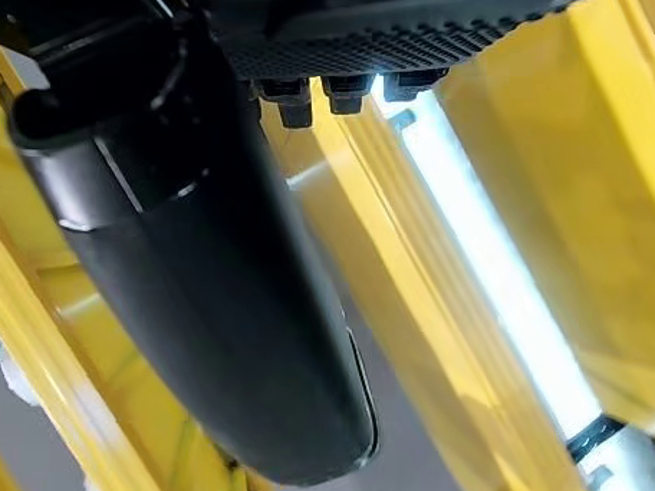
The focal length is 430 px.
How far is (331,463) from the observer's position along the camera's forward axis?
103 mm

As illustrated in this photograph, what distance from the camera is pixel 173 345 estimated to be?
0.231ft

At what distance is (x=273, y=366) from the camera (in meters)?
0.077

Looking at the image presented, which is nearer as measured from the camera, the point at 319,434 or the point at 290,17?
the point at 290,17

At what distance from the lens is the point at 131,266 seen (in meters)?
0.061

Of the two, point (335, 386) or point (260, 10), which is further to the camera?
point (335, 386)

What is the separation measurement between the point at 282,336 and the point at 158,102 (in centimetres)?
4.2

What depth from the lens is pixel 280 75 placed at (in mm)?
79

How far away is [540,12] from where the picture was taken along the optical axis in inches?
2.39

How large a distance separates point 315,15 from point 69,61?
0.106ft

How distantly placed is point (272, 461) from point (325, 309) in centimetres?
3.9

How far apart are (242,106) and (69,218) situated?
29 millimetres

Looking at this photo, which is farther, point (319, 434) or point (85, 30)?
point (319, 434)

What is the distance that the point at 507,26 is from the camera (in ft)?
0.212

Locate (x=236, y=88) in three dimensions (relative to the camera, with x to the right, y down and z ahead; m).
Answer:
(-0.013, -0.022, 0.060)

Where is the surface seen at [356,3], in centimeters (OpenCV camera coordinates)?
(0.4, -3.3, 5.7)

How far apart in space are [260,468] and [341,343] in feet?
0.118

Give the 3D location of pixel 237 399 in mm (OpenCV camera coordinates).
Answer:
(-16, 28, 80)

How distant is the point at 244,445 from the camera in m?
0.090

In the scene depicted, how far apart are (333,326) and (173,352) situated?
3.1cm

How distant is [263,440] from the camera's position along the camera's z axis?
8.9cm
